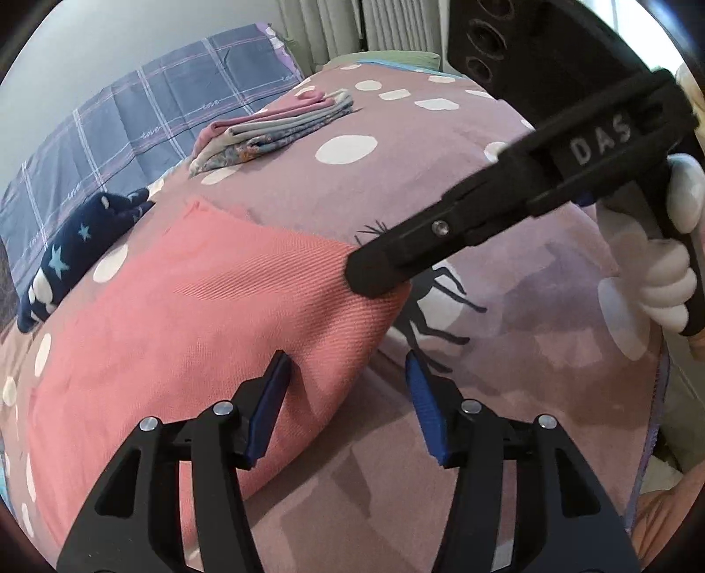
* **viewer distance to point (473, 138):** 254mm
* **distance between point (308, 166) and point (473, 138):** 191mm
* **point (308, 166)-point (143, 145) closer to camera:** Point (308, 166)
* **lens-to-point (168, 431) distance:** 61mm
